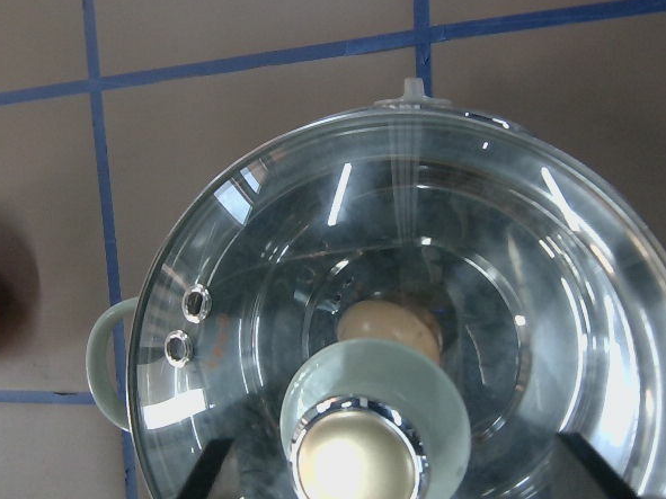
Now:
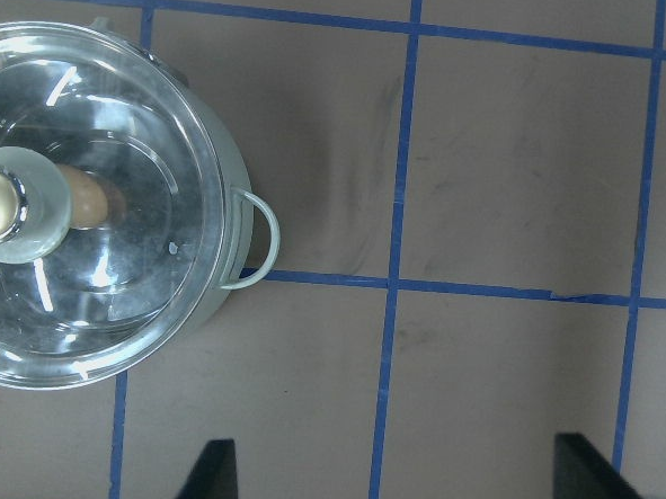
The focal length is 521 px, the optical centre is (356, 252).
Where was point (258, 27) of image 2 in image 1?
[593, 35]
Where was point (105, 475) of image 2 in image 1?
out of view
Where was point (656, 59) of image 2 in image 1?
out of view
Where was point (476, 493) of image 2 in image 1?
out of view
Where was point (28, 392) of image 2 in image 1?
out of view
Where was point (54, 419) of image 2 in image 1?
out of view
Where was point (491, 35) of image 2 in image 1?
out of view
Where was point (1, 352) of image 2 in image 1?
out of view
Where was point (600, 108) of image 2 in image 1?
out of view
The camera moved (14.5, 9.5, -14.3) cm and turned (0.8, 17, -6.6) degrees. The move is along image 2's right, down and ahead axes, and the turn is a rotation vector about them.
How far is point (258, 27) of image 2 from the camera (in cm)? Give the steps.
Match in image 1: (593, 35)
Lens distortion: small
Without the rotation = (593, 35) rotated by (-0.8, -17, 6.6) degrees = (444, 80)
Shift in x = 444 - 258 = 186 px
Pixels from centre = 444 - 356 = 88 px
Depth = (focal length × move right - pixels from centre × move ahead) / shift = (521 × 14.5 - 88 × (-14.3)) / 186 = (7554.5 - (-1258.4)) / 186 = 8812.9 / 186 = 47.4 cm
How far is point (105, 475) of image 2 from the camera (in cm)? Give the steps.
Match in image 1: out of view, so can't triangulate
Depth by eye ≈ 48.5 cm
